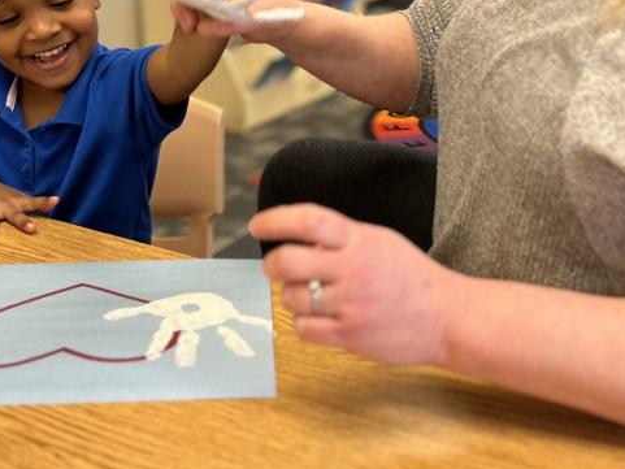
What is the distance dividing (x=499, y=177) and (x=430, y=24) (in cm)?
33

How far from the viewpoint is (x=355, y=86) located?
105 cm

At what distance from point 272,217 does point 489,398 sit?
0.60 ft

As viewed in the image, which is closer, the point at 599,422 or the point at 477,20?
the point at 599,422

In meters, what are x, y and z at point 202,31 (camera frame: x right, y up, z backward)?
(-0.11, 0.20, -0.89)

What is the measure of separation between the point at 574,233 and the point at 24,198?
569 millimetres

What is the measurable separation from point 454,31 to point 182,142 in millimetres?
549

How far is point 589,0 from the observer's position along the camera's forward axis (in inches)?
27.6

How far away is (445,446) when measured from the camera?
1.87ft

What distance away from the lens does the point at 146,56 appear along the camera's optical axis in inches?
45.1

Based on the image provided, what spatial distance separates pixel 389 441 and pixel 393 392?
50 mm

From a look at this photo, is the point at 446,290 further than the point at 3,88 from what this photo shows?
No

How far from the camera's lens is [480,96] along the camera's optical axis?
2.56 feet

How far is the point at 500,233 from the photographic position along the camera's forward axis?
30.3 inches

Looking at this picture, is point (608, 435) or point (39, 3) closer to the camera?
point (608, 435)

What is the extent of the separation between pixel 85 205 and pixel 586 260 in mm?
682

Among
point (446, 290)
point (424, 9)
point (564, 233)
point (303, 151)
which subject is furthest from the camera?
point (303, 151)

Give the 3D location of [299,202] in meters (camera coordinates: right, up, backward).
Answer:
(-0.02, 0.04, -1.27)

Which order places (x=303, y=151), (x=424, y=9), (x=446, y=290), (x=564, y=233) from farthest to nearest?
(x=303, y=151) > (x=424, y=9) > (x=564, y=233) > (x=446, y=290)

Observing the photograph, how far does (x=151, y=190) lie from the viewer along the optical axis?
1.30 metres

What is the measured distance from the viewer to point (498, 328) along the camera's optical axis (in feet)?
1.86

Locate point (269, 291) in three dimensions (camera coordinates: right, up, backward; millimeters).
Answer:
(-35, -45, -759)

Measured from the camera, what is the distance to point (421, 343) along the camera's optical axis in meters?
0.57
